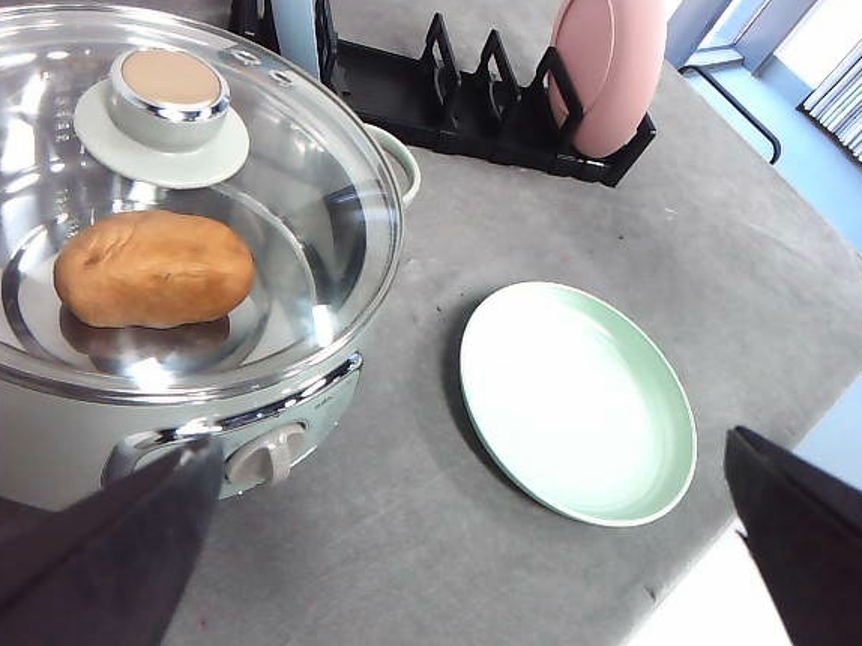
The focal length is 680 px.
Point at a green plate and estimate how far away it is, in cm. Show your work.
Location: (577, 398)
Endpoints: (477, 306), (677, 506)
Size in pixels = √((677 − 477)² + (506 − 306)²) = 283 px
Physical size ≈ 20.7 cm
Depth = focal length × physical size ÷ size in pixels = 680 × 20.7 ÷ 283 = 49.7 cm
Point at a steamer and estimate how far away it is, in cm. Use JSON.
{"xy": [176, 226], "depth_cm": 35.8}
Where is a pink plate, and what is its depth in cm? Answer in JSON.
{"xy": [604, 45], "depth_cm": 63.9}
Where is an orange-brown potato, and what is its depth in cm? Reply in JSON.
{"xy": [153, 269], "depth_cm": 34.2}
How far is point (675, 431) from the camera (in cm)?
56.0
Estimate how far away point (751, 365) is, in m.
0.668
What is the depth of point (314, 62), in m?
0.525
